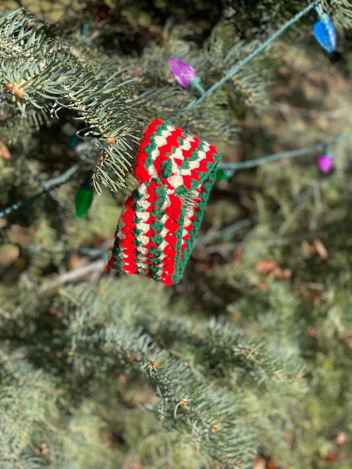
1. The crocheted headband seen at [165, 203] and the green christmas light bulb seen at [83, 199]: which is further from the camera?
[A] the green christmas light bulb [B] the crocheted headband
A
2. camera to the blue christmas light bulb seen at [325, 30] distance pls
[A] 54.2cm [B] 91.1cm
B
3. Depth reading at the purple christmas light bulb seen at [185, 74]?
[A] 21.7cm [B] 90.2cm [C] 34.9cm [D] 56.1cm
B
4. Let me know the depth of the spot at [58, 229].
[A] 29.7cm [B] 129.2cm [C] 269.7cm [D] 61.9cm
B
